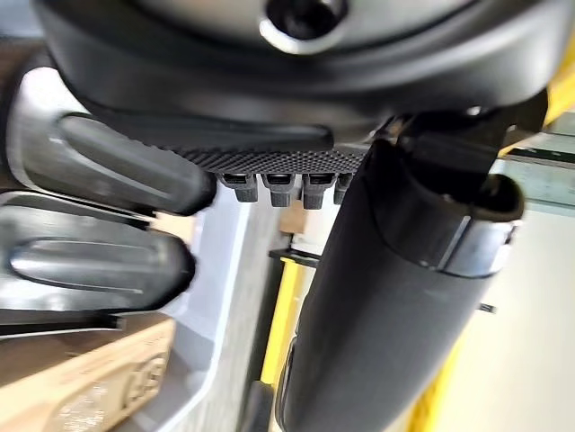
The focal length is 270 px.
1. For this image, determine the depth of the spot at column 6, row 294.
24.7 cm
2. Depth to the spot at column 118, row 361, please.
36.0 cm
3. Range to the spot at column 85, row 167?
27.8 cm
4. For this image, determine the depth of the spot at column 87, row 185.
28.8 cm
